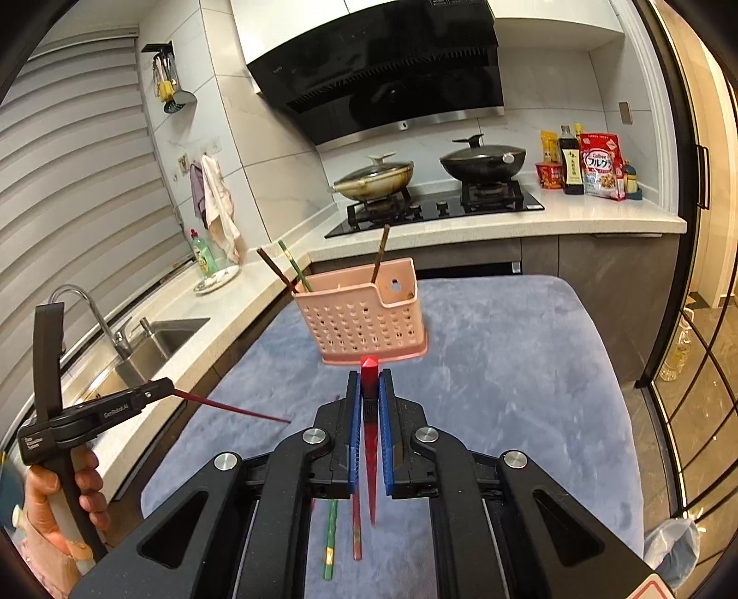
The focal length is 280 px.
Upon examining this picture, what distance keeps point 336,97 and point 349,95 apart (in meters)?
0.058

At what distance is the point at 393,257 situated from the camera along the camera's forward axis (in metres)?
0.866

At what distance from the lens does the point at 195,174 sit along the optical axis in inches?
33.64

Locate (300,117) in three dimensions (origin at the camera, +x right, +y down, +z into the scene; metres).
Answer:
(-0.318, -0.863, 1.042)

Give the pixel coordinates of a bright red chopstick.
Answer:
(369,443)

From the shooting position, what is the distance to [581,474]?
0.210 meters

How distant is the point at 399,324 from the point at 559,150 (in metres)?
0.955

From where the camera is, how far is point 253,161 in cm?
87.1

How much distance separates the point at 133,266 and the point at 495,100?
1.600 metres

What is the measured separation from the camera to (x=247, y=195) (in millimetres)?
883

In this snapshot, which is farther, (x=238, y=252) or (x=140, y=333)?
(x=238, y=252)

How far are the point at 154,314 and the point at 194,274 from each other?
27.4cm

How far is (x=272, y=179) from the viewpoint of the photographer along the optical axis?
97.4 centimetres

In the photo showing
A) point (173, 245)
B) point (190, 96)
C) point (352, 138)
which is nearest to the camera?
point (190, 96)

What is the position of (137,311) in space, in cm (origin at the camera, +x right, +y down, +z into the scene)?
(-89.4, 0.8, 82.4)

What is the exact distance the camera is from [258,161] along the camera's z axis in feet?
2.928

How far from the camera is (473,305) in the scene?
0.532 m

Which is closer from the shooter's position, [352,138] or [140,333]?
[140,333]
